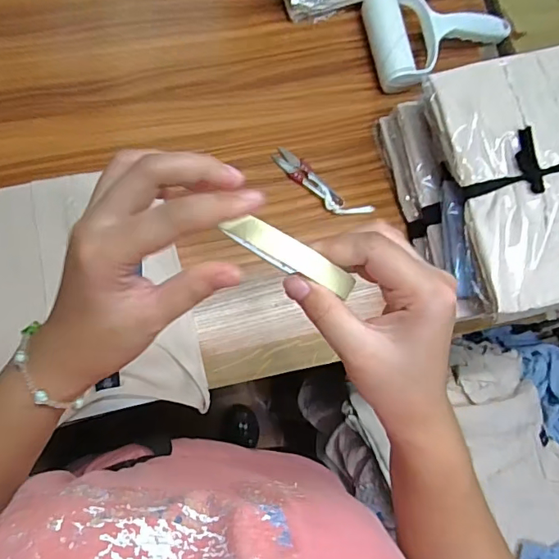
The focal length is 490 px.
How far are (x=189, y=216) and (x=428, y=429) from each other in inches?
6.89

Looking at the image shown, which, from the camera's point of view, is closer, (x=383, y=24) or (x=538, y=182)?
(x=538, y=182)

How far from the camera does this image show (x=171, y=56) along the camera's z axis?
2.074 ft

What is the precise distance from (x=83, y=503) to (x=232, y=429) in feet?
3.85

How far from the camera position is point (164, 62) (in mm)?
629

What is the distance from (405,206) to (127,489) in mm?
478

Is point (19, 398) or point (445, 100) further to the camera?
point (445, 100)

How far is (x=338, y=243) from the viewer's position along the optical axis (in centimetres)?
24.5

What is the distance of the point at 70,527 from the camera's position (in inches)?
8.35

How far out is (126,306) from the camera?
22.4 cm

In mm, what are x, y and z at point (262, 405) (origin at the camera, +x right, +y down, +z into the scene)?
(-54, 380, 1421)

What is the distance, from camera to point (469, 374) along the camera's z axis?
0.83 metres

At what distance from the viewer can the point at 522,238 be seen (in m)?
0.52

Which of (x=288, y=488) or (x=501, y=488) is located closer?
(x=288, y=488)

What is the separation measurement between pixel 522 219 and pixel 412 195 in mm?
125

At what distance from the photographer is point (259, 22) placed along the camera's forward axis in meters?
0.66

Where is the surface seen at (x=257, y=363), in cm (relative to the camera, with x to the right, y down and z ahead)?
(-2.7, 9.8, 55.3)

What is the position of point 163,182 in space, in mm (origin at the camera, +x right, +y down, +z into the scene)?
(-54, -43, 223)

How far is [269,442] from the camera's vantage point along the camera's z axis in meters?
1.41

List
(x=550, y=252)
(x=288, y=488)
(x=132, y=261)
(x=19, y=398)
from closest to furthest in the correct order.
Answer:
(x=132, y=261) → (x=19, y=398) → (x=288, y=488) → (x=550, y=252)

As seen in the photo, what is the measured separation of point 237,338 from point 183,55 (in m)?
0.36

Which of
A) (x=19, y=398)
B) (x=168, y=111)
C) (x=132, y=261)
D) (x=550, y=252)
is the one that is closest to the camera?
(x=132, y=261)

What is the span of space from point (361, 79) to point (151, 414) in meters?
1.09
